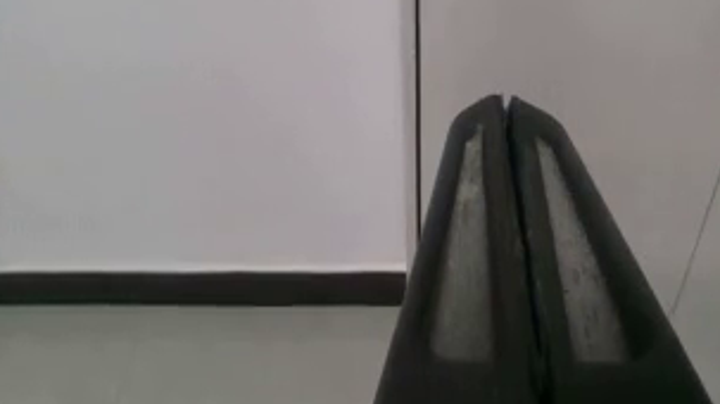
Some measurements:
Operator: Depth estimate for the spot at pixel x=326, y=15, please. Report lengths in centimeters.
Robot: 90.6 centimeters.
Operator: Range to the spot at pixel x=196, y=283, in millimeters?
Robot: 1244 millimeters.
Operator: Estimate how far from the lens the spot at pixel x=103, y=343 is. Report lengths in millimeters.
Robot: 1252 millimeters.
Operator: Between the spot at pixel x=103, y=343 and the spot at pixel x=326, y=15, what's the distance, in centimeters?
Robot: 65.3 centimeters.
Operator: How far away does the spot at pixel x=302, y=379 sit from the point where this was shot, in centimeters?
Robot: 118.7 centimeters.
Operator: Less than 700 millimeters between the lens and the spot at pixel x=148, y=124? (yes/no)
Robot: No.
